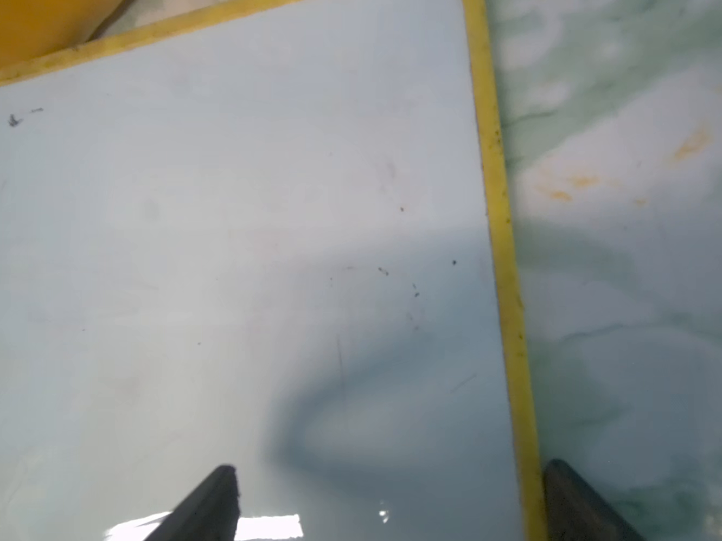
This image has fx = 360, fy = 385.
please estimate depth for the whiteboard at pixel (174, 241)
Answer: Looks like 12.6 centimeters.
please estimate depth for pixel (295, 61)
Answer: Looks like 12.0 centimeters.
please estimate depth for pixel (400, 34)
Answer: Looks like 11.1 centimeters.
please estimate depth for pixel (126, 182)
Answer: Looks like 12.9 centimeters.
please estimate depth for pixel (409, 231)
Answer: Looks like 10.8 centimeters.
